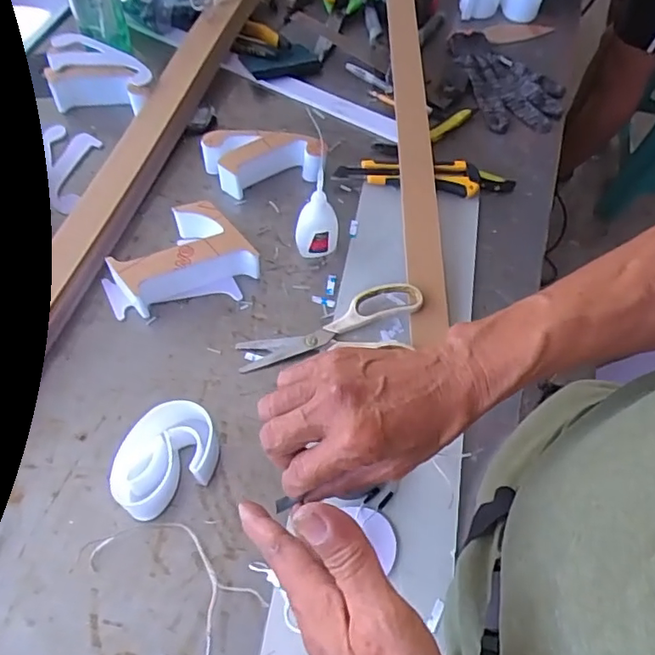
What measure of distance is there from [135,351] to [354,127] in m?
0.39

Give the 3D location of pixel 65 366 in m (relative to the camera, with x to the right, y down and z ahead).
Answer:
(-0.245, 0.037, 0.516)

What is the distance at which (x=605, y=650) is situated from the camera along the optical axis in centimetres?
22.9

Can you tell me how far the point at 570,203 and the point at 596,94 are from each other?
459mm

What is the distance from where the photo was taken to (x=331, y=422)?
12.06 inches

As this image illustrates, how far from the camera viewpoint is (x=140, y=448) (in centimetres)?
44.1

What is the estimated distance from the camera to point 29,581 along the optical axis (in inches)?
16.76

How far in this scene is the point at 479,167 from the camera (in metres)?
0.67

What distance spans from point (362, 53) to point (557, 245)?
1.07 m

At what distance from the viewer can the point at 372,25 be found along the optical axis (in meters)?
0.79

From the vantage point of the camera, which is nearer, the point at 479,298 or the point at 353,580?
the point at 353,580

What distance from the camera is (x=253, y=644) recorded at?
410mm

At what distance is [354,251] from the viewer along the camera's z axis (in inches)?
23.72

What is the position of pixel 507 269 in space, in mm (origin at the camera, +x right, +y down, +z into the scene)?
(199, -64, 607)

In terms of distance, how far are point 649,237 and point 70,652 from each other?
492 mm

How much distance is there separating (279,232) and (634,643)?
1.597ft

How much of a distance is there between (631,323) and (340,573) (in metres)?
0.23

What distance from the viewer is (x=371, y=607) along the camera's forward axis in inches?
9.25

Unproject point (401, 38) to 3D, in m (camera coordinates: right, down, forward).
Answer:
(0.103, -0.401, 0.766)

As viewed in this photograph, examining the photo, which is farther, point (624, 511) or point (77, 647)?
point (77, 647)

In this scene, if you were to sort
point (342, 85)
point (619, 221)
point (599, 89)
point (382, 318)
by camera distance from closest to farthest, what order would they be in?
1. point (382, 318)
2. point (342, 85)
3. point (599, 89)
4. point (619, 221)

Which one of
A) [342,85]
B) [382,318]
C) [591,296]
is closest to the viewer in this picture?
[591,296]

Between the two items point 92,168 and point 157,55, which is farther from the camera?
point 157,55
